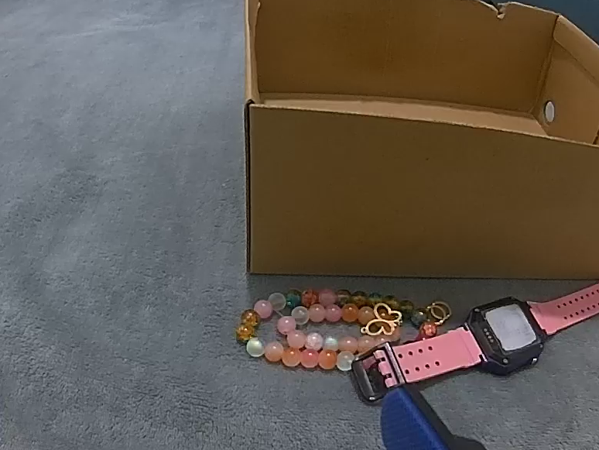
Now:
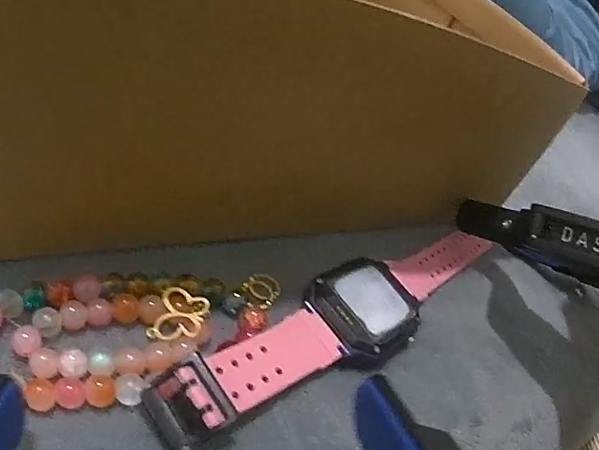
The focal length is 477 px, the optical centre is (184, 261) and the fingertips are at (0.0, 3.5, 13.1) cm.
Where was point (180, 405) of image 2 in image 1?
[373, 373]
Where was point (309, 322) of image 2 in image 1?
[463, 336]
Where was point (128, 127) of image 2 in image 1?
[365, 204]
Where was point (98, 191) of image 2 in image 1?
[342, 239]
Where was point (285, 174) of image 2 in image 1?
[462, 237]
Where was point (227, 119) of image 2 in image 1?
[427, 203]
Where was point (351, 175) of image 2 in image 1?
[509, 239]
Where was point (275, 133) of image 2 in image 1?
[456, 212]
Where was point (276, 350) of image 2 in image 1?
[438, 350]
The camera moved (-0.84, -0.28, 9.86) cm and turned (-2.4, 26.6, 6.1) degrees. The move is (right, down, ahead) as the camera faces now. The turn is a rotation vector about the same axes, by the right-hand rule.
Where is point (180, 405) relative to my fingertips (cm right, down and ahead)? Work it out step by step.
Same point in image 1: (373, 373)
Lens distortion: significant, but it mostly cancels in the depth
With the camera's turn undone = (373, 373) rotated by (2.4, -26.6, -6.1) degrees = (151, 337)
Disparity in y = 337 − 405 = -68 px
Pixels from centre = 337 − 261 = 76 px
Depth = (focal length × move down − pixels from centre × move ahead) ÷ disparity = (477 × (-0.28) − 76 × 9.86) ÷ (-68) = (-133.56 − 749.36) ÷ (-68) = -882.92 ÷ (-68) = 13.0 cm
Right of the camera = (x − centre x) × depth ÷ focal length = (180 − 184) × 13.0 ÷ 477 = -0.1 cm
Down from the camera = (y − centre y) × depth ÷ focal length = (405 − 261) × 13.0 ÷ 477 = 3.9 cm
Offset = (right, down, depth) − fingertips = (-0.1, 3.9, 13.0) − (0.0, 3.5, 13.1) = (-0.1, 0.4, -0.1) cm
Is that point where the fingertips would close? yes
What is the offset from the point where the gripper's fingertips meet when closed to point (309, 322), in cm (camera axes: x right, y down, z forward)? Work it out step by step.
Same point in image 1: (463, 336)
Lens distortion: too large to triangulate
Depth by eye ≈ 16.7 cm
Right of the camera = (x − centre x) × depth ÷ focal length = (309 − 184) × 16.7 ÷ 477 = 4.4 cm
Down from the camera = (y − centre y) × depth ÷ focal length = (322 − 261) × 16.7 ÷ 477 = 2.1 cm
Offset = (right, down, depth) − fingertips = (4.4, 2.1, 16.7) − (0.0, 3.5, 13.1) = (4.4, -1.4, 3.6) cm
Is that point where the fingertips would close? no
